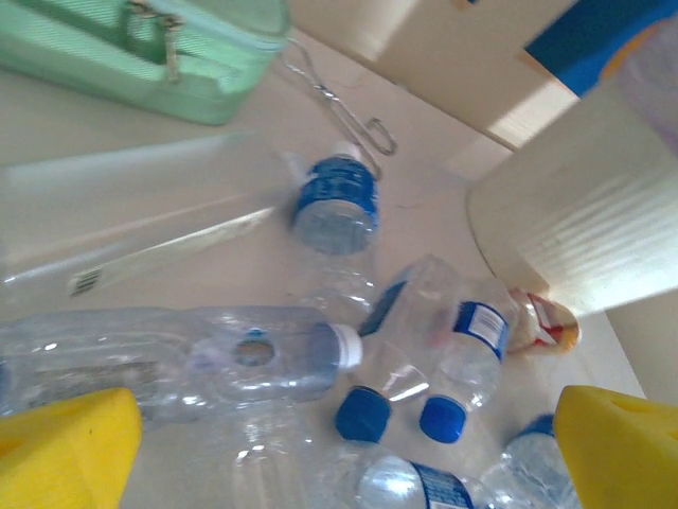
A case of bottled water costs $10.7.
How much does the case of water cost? $10.7
Can you estimate how far pixel (225, 292) is from the crushed white-capped bottle at (212, 355)? 8 centimetres.
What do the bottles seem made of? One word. Plastic
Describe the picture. Several clear bottles lie on a pale surface with a zipped case, a twisted wire hook and a whitish bin-like container, seen between two yellow gripper fingers.
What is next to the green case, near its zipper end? A twisted metal hook
9 centimetres — is the crushed white-capped bottle at (212, 355) closer than that to the camera? No.
Compute the depth of pixel (153, 133) in camera coordinates. 29 centimetres.
